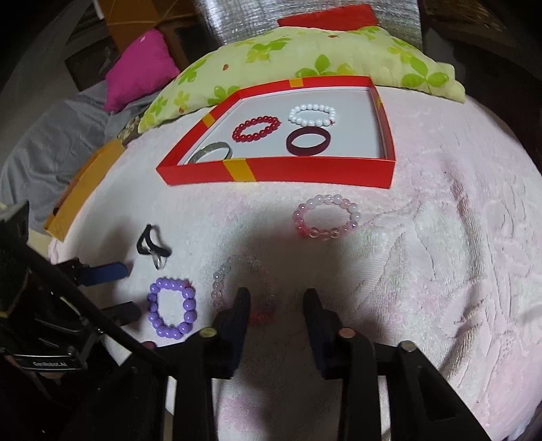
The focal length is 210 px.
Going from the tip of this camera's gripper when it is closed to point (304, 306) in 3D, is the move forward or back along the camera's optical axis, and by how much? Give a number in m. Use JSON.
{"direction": "back", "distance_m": 0.020}

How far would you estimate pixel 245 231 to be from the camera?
17.0 cm

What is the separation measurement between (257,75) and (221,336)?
18.75 inches

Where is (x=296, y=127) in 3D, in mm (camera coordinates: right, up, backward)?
(28, 140, -233)

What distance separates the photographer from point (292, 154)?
8.04 inches

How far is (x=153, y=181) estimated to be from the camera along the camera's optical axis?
27.9cm

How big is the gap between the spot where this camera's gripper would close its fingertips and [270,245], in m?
0.042

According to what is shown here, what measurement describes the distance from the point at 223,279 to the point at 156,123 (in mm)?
599

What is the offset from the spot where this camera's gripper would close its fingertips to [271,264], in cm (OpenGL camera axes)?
(-0.3, 1.8, -1.8)

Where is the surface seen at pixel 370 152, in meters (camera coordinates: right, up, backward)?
(0.097, 0.087, -0.181)

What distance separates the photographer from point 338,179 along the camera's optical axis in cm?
16.6

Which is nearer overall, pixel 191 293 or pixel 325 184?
pixel 191 293

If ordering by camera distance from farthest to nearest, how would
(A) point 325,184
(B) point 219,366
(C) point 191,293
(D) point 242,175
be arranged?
(D) point 242,175
(A) point 325,184
(C) point 191,293
(B) point 219,366

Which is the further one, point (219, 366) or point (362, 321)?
point (362, 321)

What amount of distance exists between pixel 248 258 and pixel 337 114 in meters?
0.224

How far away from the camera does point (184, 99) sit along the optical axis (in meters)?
0.421

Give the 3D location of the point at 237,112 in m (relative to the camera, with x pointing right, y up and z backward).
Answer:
(-0.067, 0.229, -0.323)

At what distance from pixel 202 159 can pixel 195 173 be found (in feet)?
0.178

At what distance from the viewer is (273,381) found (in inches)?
4.23

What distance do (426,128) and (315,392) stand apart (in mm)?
318

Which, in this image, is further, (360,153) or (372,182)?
(360,153)

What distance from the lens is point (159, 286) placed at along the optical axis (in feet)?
0.531

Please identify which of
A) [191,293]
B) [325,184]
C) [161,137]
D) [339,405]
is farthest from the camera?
[161,137]

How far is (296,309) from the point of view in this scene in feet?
0.415

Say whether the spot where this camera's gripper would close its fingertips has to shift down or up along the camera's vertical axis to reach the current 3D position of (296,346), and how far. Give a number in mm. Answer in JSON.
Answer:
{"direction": "down", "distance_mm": 29}

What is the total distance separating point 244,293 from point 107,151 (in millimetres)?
672

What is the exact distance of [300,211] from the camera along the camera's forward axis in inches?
6.45
